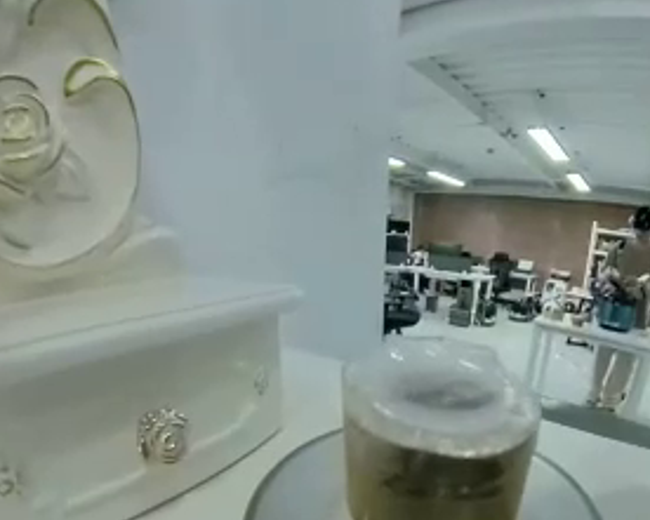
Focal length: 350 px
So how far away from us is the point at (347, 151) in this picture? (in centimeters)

Somewhere near 45.8 centimeters.

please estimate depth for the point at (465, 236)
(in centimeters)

Somewhere near 462.9 centimeters.

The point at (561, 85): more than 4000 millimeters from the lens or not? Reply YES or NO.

NO

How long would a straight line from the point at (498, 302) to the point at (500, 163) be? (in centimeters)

About 182.9 centimeters.

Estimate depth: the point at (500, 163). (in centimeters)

Somewhere near 438.9 centimeters.

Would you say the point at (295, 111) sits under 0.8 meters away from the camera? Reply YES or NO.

YES

